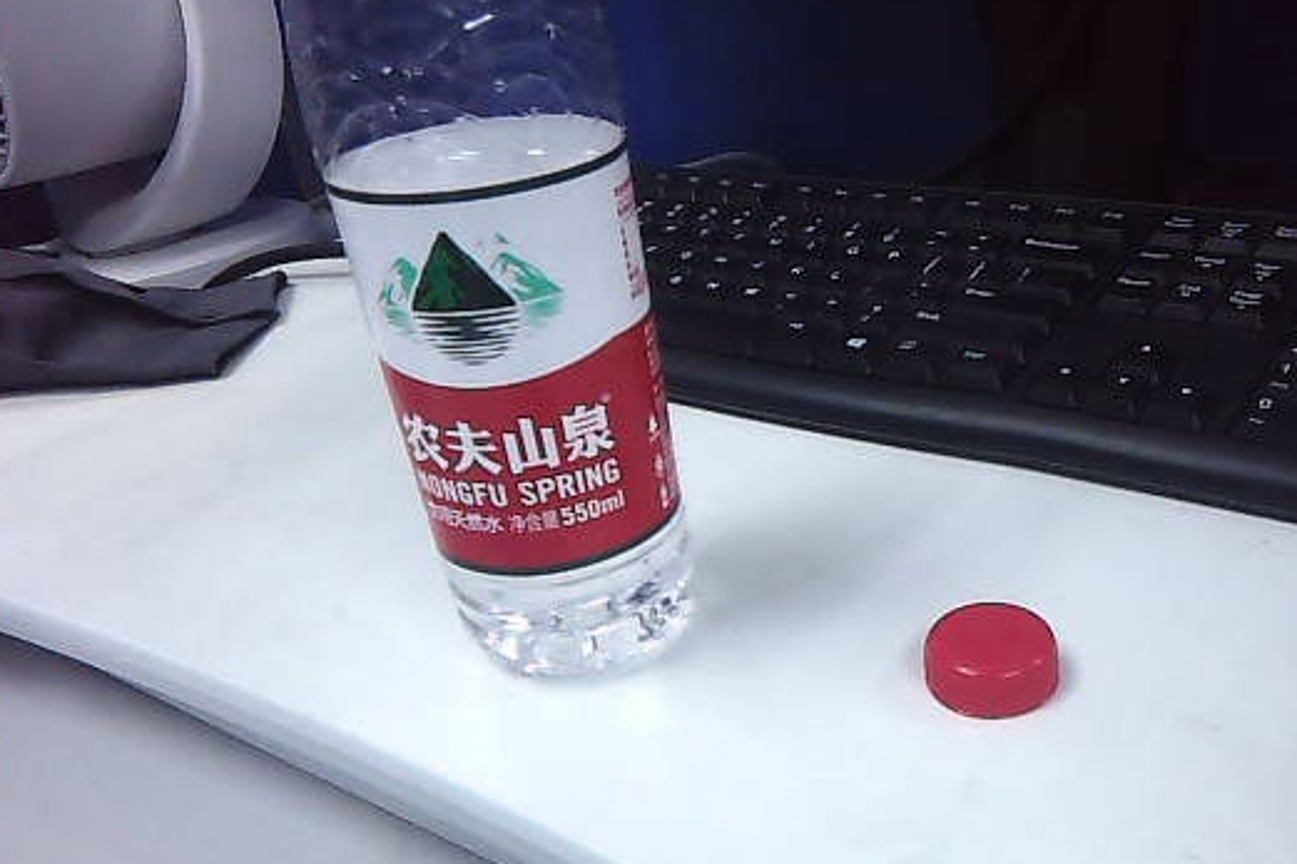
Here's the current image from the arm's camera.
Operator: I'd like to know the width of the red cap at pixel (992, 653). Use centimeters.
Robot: That'd be about 3.1 centimeters.
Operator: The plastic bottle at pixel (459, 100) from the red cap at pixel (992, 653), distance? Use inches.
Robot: About 6.4 inches apart.
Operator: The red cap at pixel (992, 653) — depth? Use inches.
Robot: 10.5 inches.
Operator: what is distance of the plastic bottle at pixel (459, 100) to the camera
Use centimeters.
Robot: About 21.3 centimeters.
